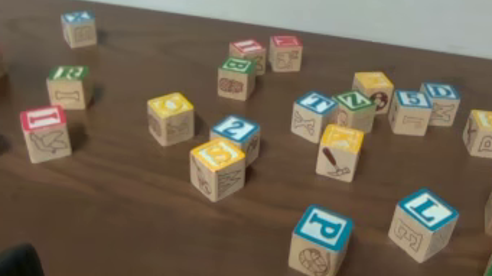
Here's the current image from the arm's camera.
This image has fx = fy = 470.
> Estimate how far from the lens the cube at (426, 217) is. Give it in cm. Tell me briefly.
The z-distance from the camera to the cube at (426, 217) is 30.2 cm.
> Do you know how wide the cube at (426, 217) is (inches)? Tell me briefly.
To grasp the cube at (426, 217), the gripper must open about 1.7 in.
